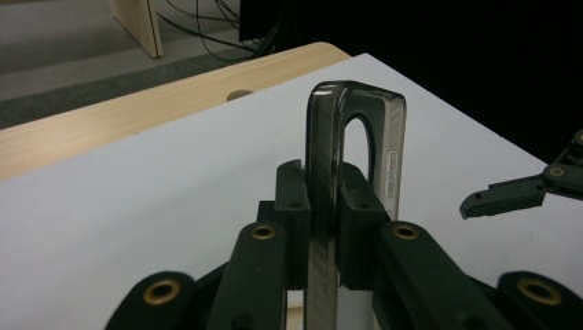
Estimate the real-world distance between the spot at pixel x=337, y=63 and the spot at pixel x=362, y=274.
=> Looks like 44.2cm.
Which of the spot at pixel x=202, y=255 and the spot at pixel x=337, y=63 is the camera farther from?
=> The spot at pixel x=337, y=63 sits farther back.
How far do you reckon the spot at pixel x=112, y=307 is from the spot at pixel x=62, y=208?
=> I get 10.2cm.
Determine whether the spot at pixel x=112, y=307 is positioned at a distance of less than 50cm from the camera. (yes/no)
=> Yes
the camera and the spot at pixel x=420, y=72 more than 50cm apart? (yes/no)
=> Yes
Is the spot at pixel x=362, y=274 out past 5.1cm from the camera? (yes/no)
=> Yes
